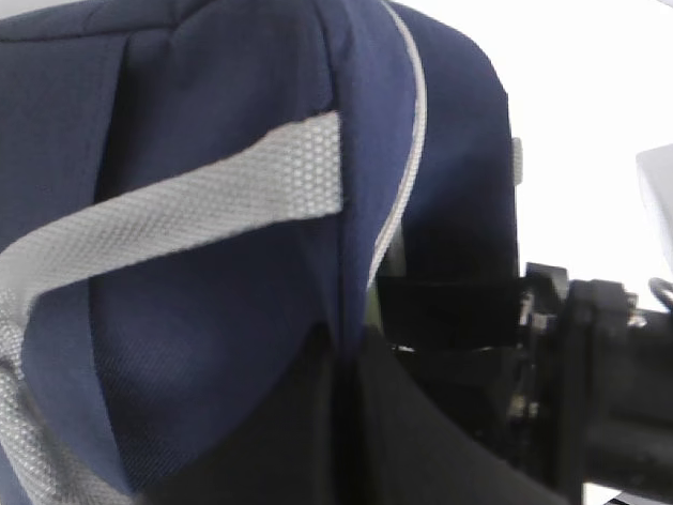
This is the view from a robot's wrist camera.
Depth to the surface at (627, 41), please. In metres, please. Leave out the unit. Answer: 0.587
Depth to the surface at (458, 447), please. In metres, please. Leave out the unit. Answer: 0.072
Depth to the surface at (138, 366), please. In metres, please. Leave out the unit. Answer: 0.122
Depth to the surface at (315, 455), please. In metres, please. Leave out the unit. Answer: 0.069
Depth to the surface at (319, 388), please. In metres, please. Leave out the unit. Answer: 0.088
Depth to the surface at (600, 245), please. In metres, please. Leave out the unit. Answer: 0.592
